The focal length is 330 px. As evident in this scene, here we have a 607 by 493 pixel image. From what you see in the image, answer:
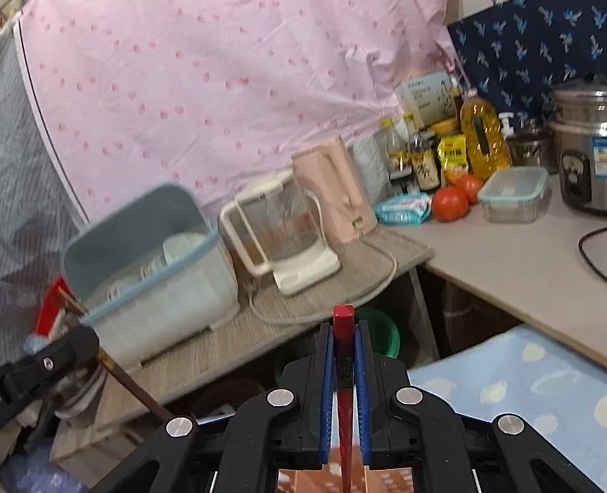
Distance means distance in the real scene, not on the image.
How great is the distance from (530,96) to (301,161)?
0.745m

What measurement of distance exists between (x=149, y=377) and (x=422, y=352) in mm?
674

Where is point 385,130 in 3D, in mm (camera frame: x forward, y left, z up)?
(965, -251, 368)

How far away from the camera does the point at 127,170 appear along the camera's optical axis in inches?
29.97

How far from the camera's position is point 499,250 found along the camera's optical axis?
1.775 feet

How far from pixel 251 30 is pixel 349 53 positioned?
12.06 inches

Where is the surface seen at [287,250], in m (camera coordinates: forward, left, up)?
(0.712, 0.035, -0.009)

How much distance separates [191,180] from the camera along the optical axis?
2.686 ft

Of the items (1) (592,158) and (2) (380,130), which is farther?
(2) (380,130)

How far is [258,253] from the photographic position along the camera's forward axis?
72.3 centimetres

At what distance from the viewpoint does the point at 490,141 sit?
0.696 metres

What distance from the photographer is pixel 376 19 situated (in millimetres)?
825

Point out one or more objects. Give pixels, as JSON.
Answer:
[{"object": "brown chopstick", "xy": [127, 379]}]

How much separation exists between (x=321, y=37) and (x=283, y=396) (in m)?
0.984

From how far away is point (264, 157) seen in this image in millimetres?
862

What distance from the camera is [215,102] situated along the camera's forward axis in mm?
778

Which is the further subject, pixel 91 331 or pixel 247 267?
pixel 247 267

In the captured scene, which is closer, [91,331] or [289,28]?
[91,331]
